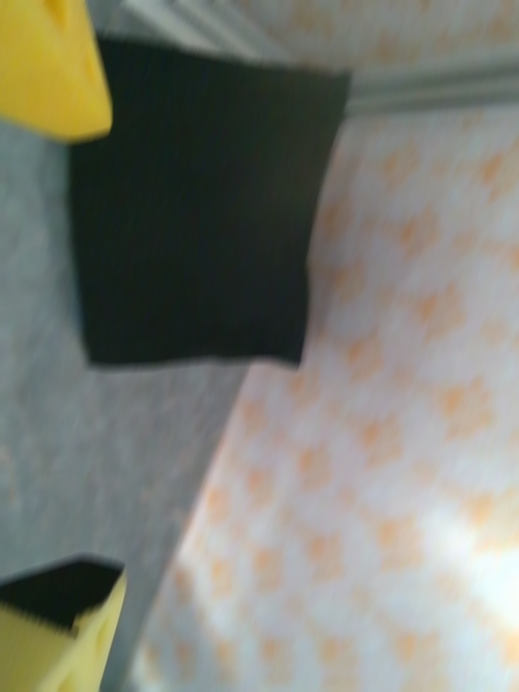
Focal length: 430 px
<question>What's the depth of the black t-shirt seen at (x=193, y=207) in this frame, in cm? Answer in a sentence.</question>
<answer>It's about 37.0 centimetres away.</answer>
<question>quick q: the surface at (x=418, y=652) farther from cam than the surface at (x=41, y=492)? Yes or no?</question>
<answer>No</answer>
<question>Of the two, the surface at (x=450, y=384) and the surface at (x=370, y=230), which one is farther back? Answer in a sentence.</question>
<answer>The surface at (x=370, y=230) is further.</answer>
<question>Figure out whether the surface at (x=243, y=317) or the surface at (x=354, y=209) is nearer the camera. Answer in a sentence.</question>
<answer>It looks like the surface at (x=243, y=317) is nearer.</answer>
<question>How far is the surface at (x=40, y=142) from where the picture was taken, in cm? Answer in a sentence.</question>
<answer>It's roughly 37.3 centimetres from the lens.</answer>
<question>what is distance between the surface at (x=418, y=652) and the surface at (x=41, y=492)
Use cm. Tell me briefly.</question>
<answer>Roughly 42.0 centimetres.</answer>
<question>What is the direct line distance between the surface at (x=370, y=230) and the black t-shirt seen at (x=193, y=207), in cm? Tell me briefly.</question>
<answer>Estimated: 22.7 centimetres.</answer>
